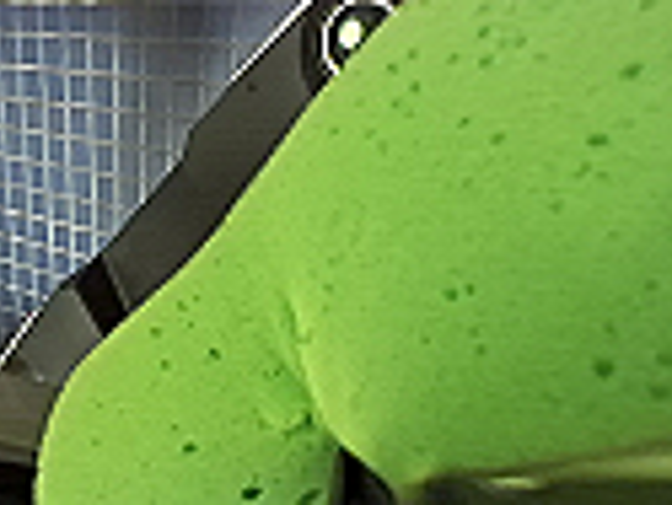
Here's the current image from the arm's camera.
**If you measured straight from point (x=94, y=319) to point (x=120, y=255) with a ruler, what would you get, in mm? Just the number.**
72

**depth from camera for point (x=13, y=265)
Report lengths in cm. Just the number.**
88.1

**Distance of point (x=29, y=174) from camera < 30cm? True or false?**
false

